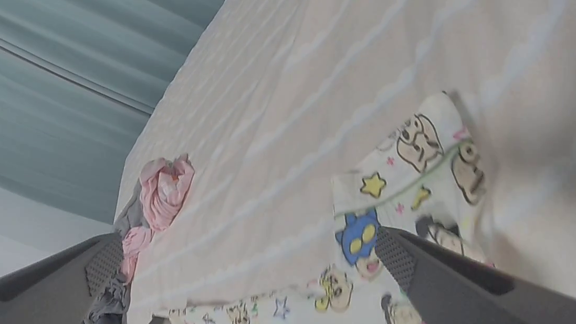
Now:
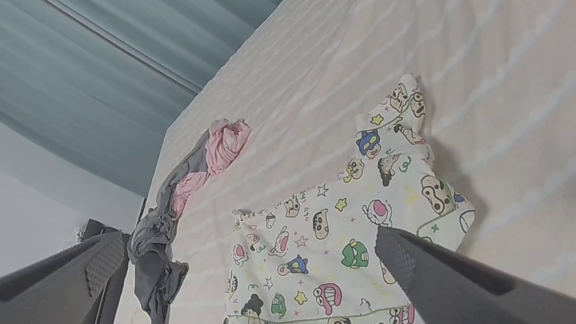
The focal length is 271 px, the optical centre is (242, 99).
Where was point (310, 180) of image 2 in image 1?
[265, 280]
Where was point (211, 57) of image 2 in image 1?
[160, 70]
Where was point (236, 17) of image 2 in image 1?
[183, 19]
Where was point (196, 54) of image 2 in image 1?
[142, 70]
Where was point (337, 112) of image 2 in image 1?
[300, 157]
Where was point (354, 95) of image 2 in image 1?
[325, 127]
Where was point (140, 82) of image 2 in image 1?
[90, 109]
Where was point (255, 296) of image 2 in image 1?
out of view
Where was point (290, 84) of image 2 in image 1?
[236, 105]
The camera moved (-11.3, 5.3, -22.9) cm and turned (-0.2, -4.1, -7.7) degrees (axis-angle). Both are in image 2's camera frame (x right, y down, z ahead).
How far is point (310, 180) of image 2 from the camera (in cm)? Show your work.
Same point in image 1: (265, 280)
Lens distortion: too large to triangulate
Depth by eye ≈ 51.0 cm
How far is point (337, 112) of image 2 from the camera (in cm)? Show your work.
Same point in image 1: (300, 157)
Lens distortion: small
With the camera's turn undone = (300, 157) rotated by (0.2, 4.1, 7.7) degrees = (312, 166)
Parallax in y = 166 - 112 = 54 px
Pixels from centre = 166 - 99 = 67 px
Depth = (focal length × move down - pixels from centre × move ahead) / parallax = (271 × 5.3 - 67 × (-22.9)) / 54 = (1436.3 - (-1534.3)) / 54 = 2970.6 / 54 = 55.0 cm
